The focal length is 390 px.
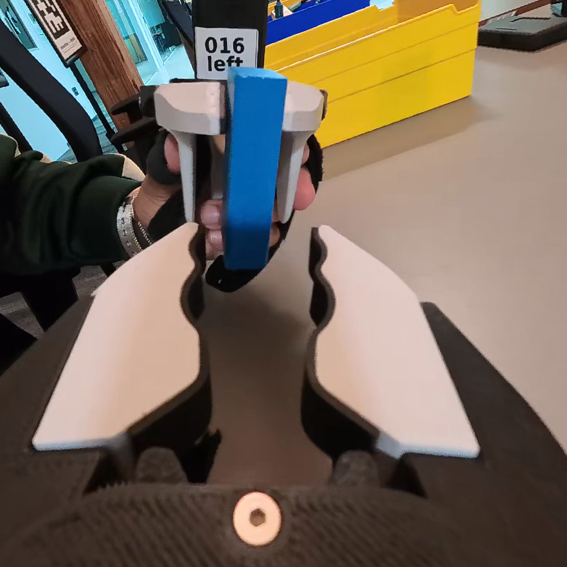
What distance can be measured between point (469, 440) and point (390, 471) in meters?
0.014

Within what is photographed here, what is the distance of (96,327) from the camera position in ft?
0.273

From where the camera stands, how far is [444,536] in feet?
0.177

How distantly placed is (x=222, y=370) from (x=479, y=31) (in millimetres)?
630

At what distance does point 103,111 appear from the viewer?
1.617 m

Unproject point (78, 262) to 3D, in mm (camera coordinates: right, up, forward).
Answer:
(-193, 21, 347)

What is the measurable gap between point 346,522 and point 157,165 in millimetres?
173

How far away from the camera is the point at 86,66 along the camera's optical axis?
1538 mm

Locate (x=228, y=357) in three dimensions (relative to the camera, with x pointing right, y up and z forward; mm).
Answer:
(-37, -45, 247)

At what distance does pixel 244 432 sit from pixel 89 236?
0.728 ft

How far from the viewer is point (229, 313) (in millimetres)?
278

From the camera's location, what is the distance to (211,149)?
175 mm

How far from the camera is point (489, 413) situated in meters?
0.074

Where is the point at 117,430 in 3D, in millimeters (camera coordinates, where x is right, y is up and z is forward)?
(-28, -24, 65)

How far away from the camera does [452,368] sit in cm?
8.1

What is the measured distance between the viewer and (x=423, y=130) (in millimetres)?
413
